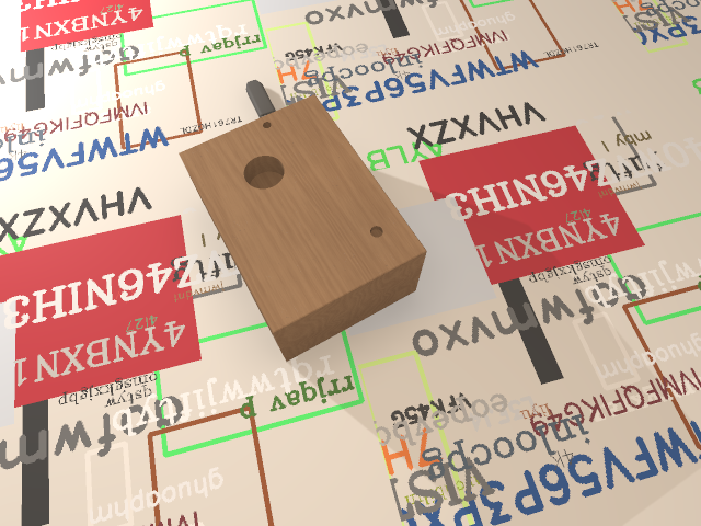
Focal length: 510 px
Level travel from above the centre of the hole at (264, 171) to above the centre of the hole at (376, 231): 3.1 inches
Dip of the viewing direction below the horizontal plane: 64°
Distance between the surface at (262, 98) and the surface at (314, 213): 6.1 inches
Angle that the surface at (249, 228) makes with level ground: 0°
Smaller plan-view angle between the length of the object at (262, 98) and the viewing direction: 24°
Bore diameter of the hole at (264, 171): 1.0 inches
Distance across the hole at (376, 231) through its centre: 0.3 inches
